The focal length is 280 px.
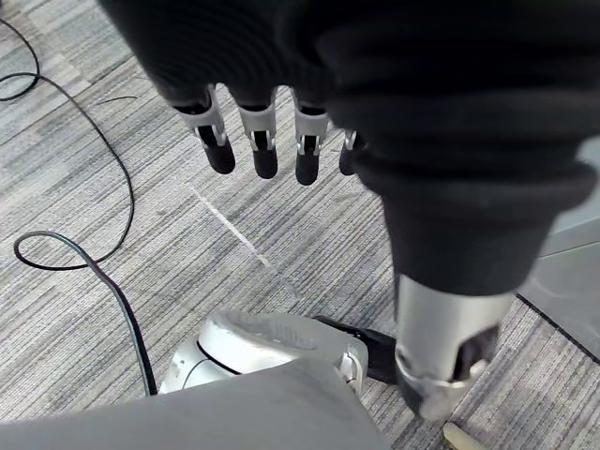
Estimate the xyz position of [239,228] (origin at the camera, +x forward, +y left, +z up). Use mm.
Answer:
(508, 121, 11)

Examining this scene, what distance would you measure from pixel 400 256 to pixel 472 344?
0.128 feet

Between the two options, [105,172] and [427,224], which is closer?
[427,224]

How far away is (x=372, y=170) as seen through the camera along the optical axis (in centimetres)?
7.3

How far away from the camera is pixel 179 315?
466 mm

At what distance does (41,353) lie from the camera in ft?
1.469

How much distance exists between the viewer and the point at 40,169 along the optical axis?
1.728 feet

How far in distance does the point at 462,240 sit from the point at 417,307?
0.030m

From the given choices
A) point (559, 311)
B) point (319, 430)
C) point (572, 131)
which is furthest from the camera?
point (559, 311)

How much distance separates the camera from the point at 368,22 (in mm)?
53

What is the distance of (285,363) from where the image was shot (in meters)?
0.159

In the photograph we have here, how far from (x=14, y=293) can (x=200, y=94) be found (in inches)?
23.88

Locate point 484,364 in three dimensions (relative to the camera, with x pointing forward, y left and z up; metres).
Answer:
(0.097, -0.061, -0.044)

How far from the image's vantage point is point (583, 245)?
1.073 feet

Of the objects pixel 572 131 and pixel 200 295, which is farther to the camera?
pixel 200 295

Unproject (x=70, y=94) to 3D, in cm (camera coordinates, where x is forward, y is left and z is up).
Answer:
(57.1, 47.7, 28.4)

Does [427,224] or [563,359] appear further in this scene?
[563,359]

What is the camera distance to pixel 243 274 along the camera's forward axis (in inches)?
19.12

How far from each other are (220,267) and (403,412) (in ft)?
1.242

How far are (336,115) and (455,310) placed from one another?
6.6 centimetres

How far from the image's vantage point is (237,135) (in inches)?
22.13

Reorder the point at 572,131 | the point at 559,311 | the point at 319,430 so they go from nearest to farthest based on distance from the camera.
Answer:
the point at 572,131 → the point at 319,430 → the point at 559,311

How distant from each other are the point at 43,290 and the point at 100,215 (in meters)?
0.151
